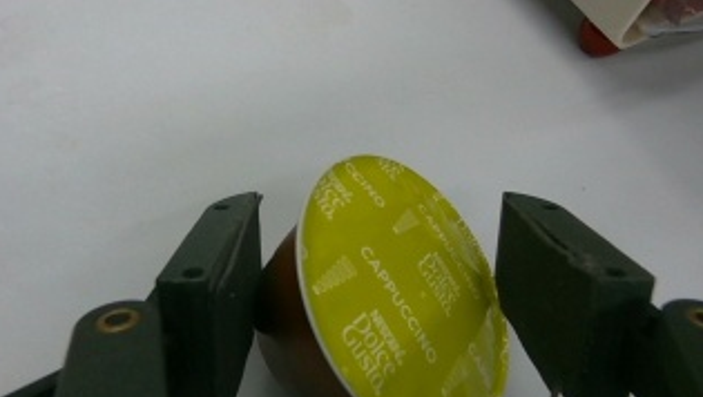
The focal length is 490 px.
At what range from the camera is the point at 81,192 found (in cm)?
12.6

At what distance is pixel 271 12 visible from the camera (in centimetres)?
16.9

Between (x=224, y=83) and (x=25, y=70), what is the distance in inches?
2.34

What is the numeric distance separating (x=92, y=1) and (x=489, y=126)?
139 mm

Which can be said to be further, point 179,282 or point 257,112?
point 257,112

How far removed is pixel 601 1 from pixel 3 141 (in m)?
0.185

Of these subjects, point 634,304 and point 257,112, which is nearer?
point 634,304

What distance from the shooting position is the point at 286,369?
0.272 feet

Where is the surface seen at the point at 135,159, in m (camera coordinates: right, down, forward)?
(-0.060, -0.011, 0.133)

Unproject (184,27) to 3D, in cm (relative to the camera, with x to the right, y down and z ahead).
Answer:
(-5.6, -5.7, 16.0)

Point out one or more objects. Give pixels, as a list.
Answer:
- yellow-lidded capsule [402, 313]

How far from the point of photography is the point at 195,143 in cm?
13.8

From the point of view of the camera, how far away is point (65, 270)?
4.56 inches

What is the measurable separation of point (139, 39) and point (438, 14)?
10.5cm

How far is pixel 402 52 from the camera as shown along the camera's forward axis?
16.7 cm

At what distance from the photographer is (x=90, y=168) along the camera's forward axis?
0.130 meters

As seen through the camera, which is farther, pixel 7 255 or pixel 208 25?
pixel 208 25

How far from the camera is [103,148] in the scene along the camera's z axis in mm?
134
